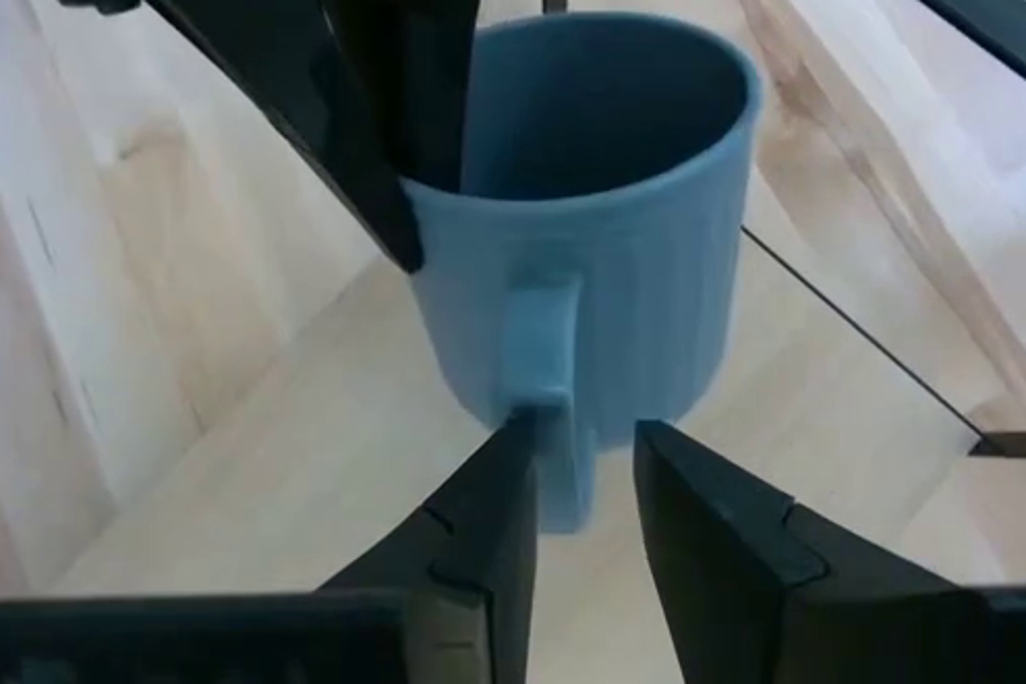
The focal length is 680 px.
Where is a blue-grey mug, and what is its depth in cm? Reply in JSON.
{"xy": [575, 278], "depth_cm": 12.6}
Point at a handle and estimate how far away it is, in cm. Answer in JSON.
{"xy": [537, 347], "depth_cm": 11.2}
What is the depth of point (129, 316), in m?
0.29
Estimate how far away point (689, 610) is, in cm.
8.4
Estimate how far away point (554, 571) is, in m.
0.23
